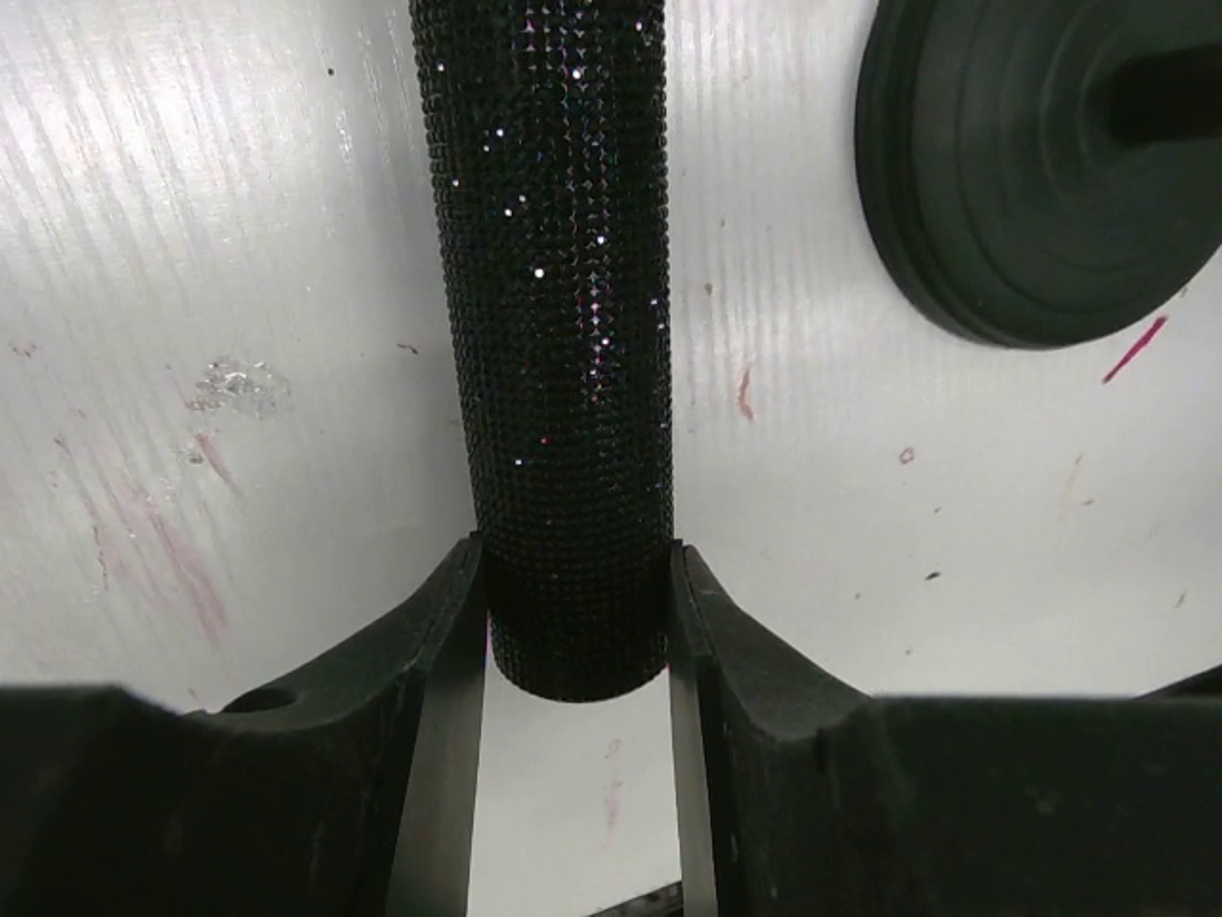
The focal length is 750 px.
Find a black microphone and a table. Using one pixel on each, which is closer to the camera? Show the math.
Black microphone: pixel (556, 287), depth ~ 11.5 cm
Table: pixel (231, 287), depth ~ 13.7 cm
Compare the depths: 11.5 < 13.7
Answer: black microphone
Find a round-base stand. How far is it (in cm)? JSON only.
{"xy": [1041, 172], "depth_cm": 16.6}
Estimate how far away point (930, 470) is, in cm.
20.0
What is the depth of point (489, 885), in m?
0.202
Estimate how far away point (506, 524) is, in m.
0.134
